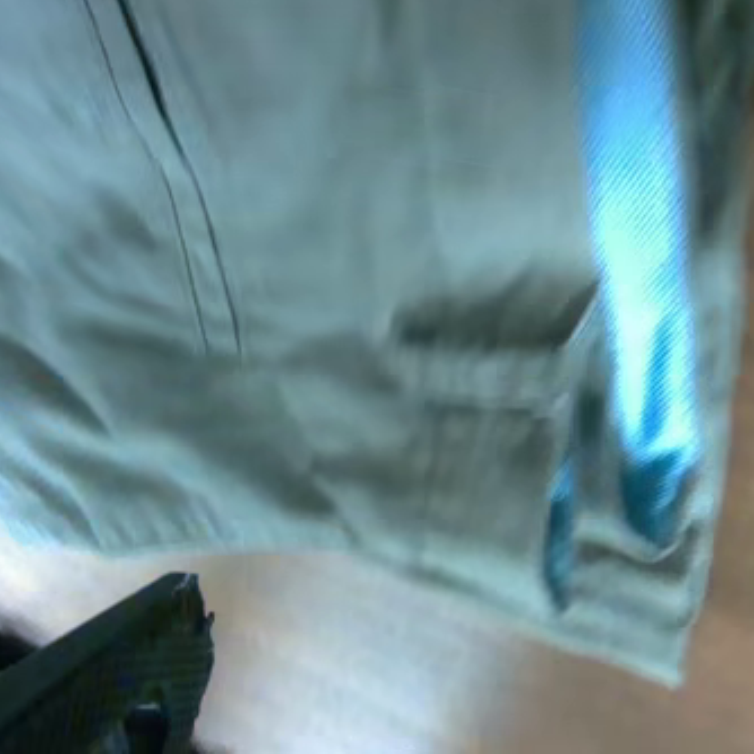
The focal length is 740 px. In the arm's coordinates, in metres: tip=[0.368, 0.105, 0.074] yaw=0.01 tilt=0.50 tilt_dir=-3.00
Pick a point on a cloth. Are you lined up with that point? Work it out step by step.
Cloth: pixel (299, 197)
Spot straight below the gripper: (662, 362)
Offset right in the image ≈ -0.104 m
Offset up in the image ≈ 0.018 m
Image right, in the arm's axes = (cos(yaw), sin(yaw)) = (cos(0.01), sin(0.01)) = (1.000, 0.010)
Image up, in the arm's axes = (-sin(yaw), cos(yaw)) = (-0.010, 1.000)
Move = offset right × image right + offset up × image up = -0.104 × (1.000, 0.010) + 0.018 × (-0.010, 1.000) = (-0.104, 0.017) m
New position = tip + move = (0.368, 0.105) + (-0.104, 0.017) = (0.264, 0.122) m
Length of the move = √((-0.104)² + 0.017²) = 0.105 m
Lined up (within 0.02 m)? 0.105 ≥ 0.02, so no
